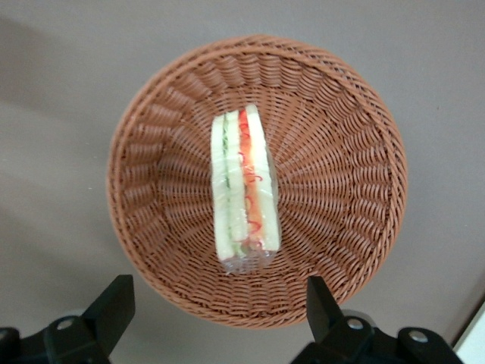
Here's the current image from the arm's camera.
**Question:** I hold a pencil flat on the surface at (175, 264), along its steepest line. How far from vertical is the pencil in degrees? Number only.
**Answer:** 33

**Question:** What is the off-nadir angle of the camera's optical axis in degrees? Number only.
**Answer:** 11

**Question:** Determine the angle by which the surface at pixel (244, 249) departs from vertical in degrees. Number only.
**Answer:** 76

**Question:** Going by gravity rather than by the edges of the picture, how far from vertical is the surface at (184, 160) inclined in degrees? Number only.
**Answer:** 80

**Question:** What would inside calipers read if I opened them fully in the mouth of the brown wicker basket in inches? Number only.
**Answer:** 11

